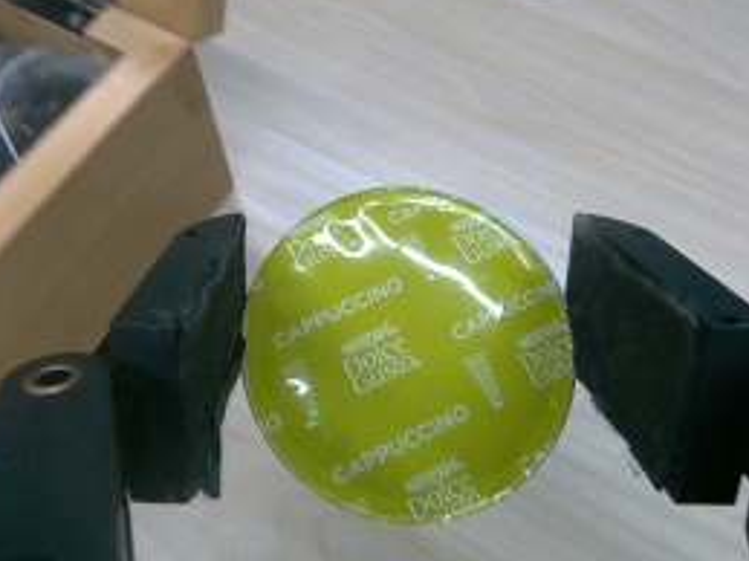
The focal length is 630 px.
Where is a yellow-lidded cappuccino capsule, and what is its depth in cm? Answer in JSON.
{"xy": [409, 354], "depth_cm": 8.4}
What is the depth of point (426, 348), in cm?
8.4
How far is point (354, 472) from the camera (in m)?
0.083
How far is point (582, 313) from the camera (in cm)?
9.5
